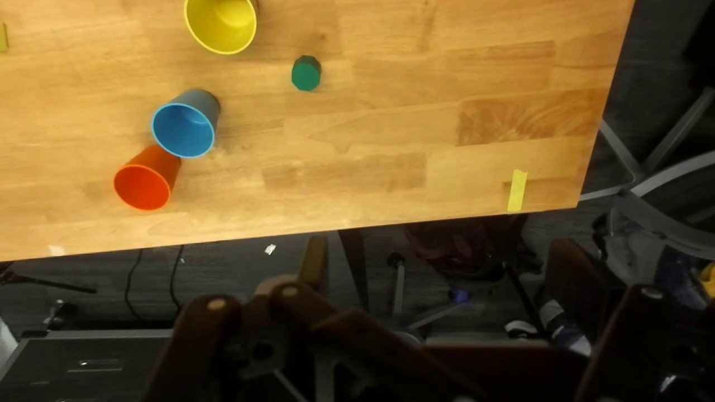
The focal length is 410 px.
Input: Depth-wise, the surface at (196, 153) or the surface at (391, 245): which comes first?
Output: the surface at (196, 153)
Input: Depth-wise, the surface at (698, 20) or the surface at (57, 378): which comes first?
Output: the surface at (698, 20)
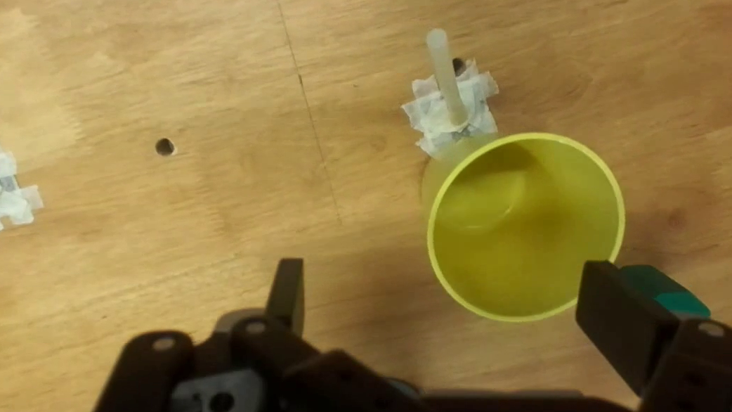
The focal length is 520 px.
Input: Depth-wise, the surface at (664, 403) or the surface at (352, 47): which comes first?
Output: the surface at (664, 403)
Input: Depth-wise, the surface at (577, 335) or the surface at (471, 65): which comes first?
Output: the surface at (471, 65)
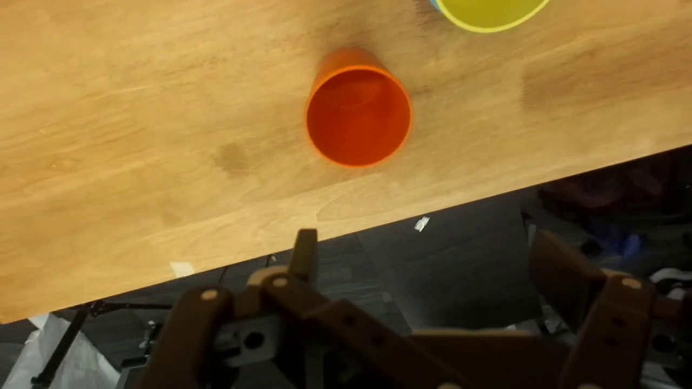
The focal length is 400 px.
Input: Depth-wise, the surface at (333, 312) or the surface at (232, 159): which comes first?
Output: the surface at (333, 312)
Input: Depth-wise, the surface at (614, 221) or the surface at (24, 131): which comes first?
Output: the surface at (24, 131)
